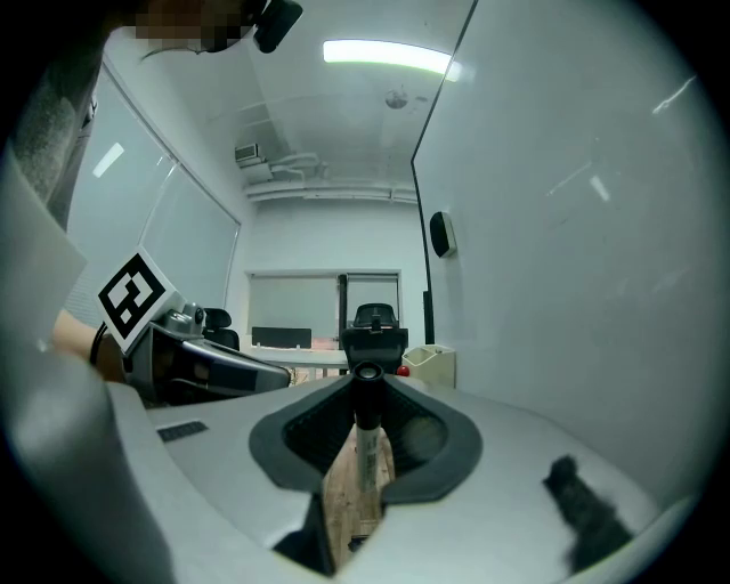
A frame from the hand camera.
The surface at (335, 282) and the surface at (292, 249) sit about 0.8m from each other.
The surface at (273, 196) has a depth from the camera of 2.1m.
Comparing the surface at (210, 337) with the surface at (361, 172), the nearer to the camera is the surface at (210, 337).
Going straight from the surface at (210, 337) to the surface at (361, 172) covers 2.8m.
